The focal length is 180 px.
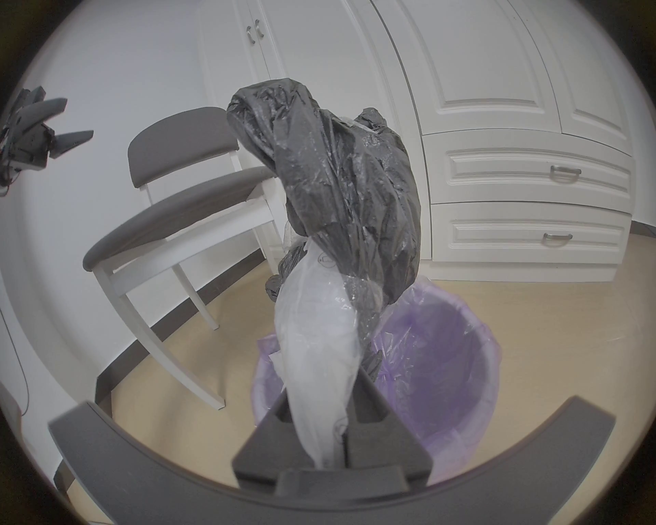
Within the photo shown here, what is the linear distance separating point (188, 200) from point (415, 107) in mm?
520

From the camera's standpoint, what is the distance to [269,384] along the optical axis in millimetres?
146

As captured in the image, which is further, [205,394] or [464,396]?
[205,394]

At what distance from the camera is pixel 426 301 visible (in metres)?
0.198

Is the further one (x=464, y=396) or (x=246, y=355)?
(x=246, y=355)

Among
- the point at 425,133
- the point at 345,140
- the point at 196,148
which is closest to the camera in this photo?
the point at 345,140

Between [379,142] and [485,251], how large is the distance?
55.2 cm

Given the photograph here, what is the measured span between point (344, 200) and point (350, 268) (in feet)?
0.075

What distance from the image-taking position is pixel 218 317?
69.2 centimetres

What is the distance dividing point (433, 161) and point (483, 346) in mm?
438

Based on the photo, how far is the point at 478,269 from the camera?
452 mm

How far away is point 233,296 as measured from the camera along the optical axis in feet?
2.727

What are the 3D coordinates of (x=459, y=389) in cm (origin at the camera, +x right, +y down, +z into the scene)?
(12.3, 11.8, 11.9)

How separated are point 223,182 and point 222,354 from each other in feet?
1.766

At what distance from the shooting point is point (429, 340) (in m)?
0.188

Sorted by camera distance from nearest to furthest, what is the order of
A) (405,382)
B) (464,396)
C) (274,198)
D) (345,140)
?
(345,140) → (464,396) → (405,382) → (274,198)

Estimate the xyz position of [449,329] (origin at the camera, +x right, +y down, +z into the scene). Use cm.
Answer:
(13.4, 7.4, 16.6)

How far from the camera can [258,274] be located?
0.981 m

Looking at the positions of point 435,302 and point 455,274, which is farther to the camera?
point 455,274

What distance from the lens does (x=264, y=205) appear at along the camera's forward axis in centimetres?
28.5

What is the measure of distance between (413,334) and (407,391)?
0.244 feet

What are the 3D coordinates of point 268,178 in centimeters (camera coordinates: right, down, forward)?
(-10.1, -14.1, 27.3)

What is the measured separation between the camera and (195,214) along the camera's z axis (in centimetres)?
22.8
